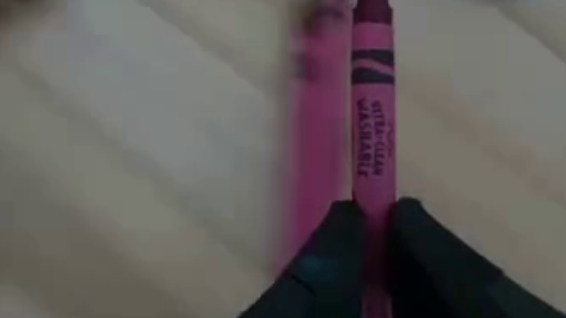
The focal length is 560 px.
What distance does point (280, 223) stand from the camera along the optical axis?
15.7cm

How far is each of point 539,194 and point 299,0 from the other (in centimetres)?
8.4

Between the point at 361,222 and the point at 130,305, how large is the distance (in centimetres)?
9.4

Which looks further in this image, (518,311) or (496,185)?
(496,185)

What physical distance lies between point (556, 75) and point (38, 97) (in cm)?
14.6

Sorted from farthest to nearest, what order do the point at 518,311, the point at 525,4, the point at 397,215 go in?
the point at 525,4
the point at 397,215
the point at 518,311

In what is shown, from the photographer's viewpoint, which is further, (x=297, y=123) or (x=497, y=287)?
(x=297, y=123)

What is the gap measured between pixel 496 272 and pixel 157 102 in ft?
0.369

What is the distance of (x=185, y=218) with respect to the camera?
16.1cm

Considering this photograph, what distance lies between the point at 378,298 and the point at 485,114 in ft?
0.244

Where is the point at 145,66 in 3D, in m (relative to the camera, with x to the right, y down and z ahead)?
(-0.039, -0.026, 0.161)

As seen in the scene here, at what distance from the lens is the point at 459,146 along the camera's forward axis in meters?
0.150

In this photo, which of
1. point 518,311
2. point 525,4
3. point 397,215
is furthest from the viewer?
point 525,4

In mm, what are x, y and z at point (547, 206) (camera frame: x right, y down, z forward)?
(72, 13, 147)

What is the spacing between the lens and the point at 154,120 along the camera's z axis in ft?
0.530

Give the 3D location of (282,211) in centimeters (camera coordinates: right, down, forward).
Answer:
(0.0, 1.4, 15.7)

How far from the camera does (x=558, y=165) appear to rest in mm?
147

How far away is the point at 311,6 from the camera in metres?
0.155

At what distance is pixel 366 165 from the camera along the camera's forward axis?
4.03 inches

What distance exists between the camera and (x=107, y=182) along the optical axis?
0.537 feet

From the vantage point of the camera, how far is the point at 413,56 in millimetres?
151

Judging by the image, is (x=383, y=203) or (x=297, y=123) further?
(x=297, y=123)
